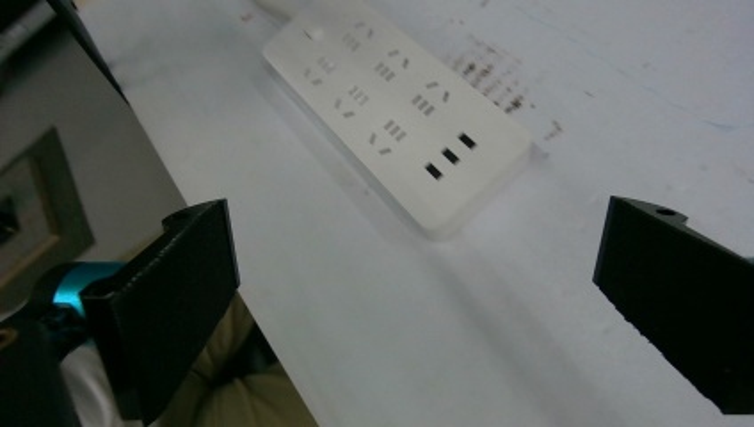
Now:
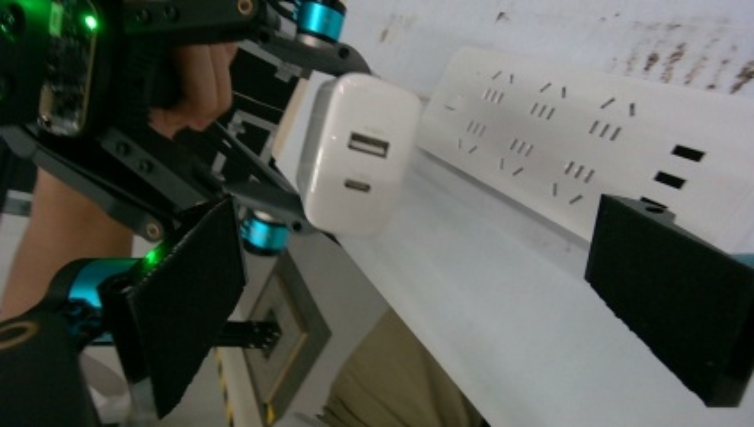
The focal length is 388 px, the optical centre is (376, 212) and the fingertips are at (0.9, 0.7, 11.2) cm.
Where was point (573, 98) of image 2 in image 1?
[410, 71]
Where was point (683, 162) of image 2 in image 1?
[462, 146]
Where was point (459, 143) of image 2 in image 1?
[306, 71]
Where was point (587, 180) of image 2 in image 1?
[398, 139]
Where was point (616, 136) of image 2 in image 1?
[429, 112]
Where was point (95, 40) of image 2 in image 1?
out of view
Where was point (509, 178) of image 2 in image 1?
[339, 118]
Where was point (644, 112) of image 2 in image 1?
[453, 103]
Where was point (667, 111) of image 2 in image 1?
[467, 107]
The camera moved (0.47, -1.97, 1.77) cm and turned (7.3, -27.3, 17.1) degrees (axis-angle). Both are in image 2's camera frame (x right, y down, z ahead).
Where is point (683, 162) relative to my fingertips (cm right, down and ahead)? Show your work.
In image 1: (462, 146)
Lens distortion: small
Corrected for the turn = (462, 146) rotated by (-7.3, 27.3, -17.1) degrees = (667, 127)
Disparity in y = 127 - 162 = -35 px
Pixels from centre = 127 - 212 = -85 px
Depth = (focal length · move down - pixels from centre · move ahead) / disparity = (388 · (-1.97) - (-85) · 1.77) / (-35) = (-764.36 - (-150.45)) / (-35) = -613.91 / (-35) = 17.5 cm
Right of the camera ≈ 14.0 cm
Down from the camera ≈ -2.3 cm
Offset = (right, down, depth) - fingertips = (14.0, -2.3, 17.5) - (0.9, 0.7, 11.2) = (13.1, -3.0, 6.3) cm
Between the fingers? no
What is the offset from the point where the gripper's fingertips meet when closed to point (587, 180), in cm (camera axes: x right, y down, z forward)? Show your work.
In image 1: (398, 139)
Lens distortion: small
Corrected for the turn = (398, 139) rotated by (-7.3, 27.3, -17.1) degrees = (580, 149)
Disparity in y = 149 - 180 = -31 px
Pixels from centre = 149 - 212 = -63 px
Depth = (focal length · move down - pixels from centre · move ahead) / disparity = (388 · (-1.97) - (-63) · 1.77) / (-31) = (-764.36 - (-111.51)) / (-31) = -652.85 / (-31) = 21.1 cm
Right of the camera = (x - centre x) · depth / focal length = (587 - 376) · 21.1 / 388 = 11.5 cm
Down from the camera = (y - centre y) · depth / focal length = (180 - 212) · 21.1 / 388 = -1.7 cm
Offset = (right, down, depth) - fingertips = (11.5, -1.7, 21.1) - (0.9, 0.7, 11.2) = (10.6, -2.4, 9.9) cm
Between the fingers? no
